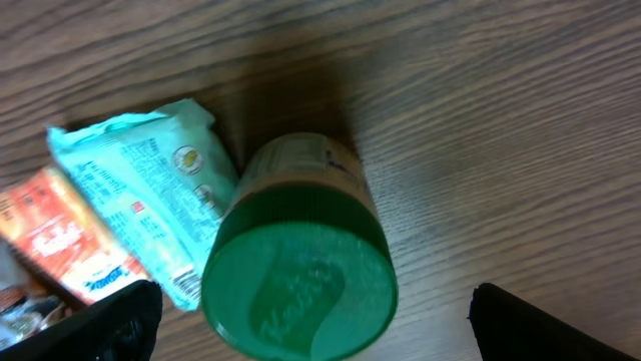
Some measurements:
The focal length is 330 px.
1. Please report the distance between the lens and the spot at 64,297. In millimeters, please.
The depth is 210 millimeters.
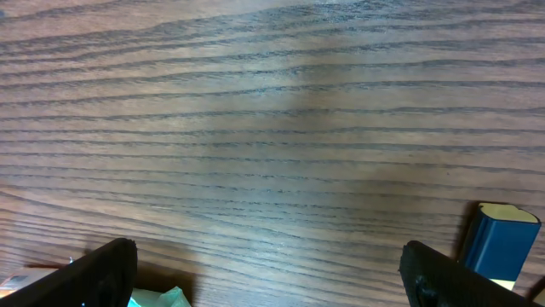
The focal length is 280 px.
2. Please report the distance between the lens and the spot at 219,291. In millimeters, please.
The depth is 178 millimeters.
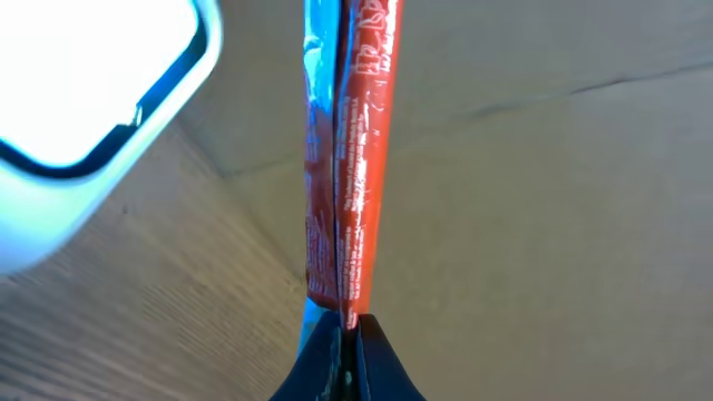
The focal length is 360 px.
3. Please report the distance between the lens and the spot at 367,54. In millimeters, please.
The depth is 81 millimeters.
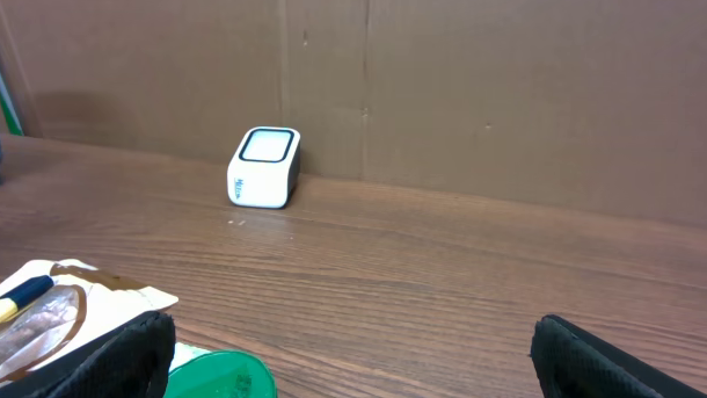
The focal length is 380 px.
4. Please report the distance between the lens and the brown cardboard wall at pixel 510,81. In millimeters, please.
The depth is 523 millimeters.
